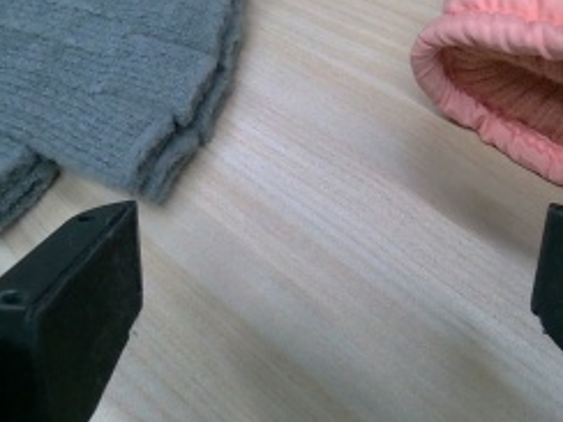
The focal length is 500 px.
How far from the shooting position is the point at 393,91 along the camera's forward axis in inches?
6.11

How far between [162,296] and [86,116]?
2.31 inches

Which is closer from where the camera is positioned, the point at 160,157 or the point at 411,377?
the point at 411,377

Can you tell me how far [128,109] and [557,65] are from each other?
11.3cm

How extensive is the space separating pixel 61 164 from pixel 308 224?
0.077m

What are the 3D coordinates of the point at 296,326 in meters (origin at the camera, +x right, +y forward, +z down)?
(0.004, 0.127, 0.029)

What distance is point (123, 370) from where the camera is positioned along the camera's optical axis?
12.7 cm

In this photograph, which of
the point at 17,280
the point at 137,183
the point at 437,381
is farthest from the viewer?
the point at 137,183

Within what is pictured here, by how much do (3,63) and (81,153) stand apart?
48 mm

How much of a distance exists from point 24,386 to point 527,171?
0.130 m

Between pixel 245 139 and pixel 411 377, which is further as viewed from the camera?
pixel 245 139

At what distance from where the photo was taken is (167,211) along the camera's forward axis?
0.145 metres

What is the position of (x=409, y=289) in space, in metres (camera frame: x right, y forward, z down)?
(0.033, 0.128, 0.020)

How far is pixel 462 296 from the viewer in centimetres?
12.6

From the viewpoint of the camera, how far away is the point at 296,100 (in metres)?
0.158

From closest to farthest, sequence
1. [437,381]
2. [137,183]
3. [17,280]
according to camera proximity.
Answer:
[17,280] → [437,381] → [137,183]

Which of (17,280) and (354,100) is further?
(354,100)

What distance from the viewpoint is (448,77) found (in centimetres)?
13.5

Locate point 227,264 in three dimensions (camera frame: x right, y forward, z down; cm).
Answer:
(-1.4, 13.6, 1.4)

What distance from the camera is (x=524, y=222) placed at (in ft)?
0.434

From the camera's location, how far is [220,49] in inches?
6.24

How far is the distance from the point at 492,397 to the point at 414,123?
0.254 feet

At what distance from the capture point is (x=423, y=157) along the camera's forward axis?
0.144 metres
